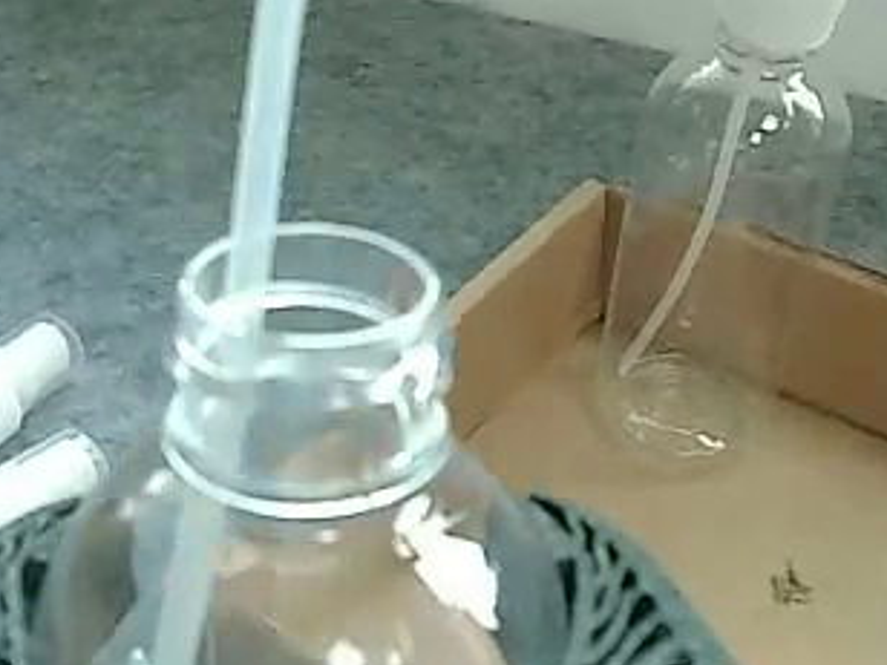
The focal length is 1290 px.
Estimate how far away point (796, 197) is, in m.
0.26
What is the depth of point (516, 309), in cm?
29.9
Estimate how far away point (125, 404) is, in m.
0.31
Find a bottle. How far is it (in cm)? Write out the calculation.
Position in the image: (741, 136)
Edges: (648, 103), (846, 156)
Size in the image = sqrt((846 - 648)**2 + (156 - 103)**2) = 205 px
Physical size ~ 4.0 cm
Distance = focal length * physical size / size in the image = 1290 * 4.0 / 205 = 25.2 cm
